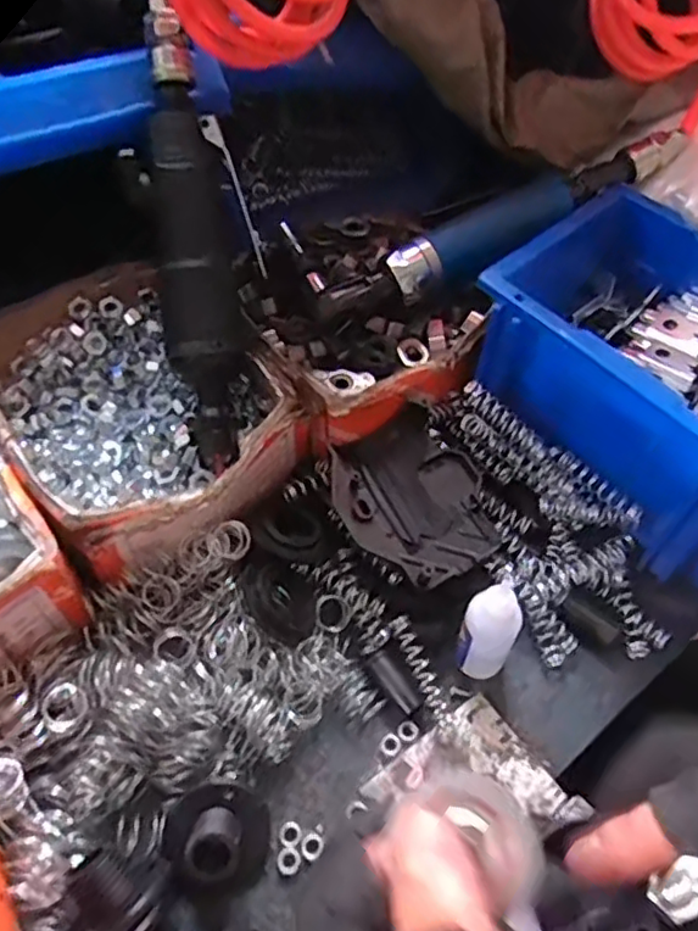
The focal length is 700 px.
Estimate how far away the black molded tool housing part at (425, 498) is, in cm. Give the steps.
Edge pixels: (371, 436), (458, 577)
Actual span ≈ 9.0 cm
Span in pixels = √((458 - 371)² + (577 - 436)²) = 166 px
Distance = focal length · actual span / span in pixels = 700 · 9.0 / 166 = 38.0 cm
